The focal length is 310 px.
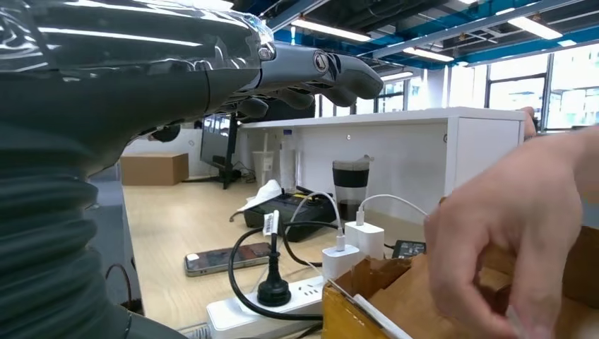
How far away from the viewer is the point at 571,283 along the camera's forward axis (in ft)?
0.769

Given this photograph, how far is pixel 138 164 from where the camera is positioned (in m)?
1.292
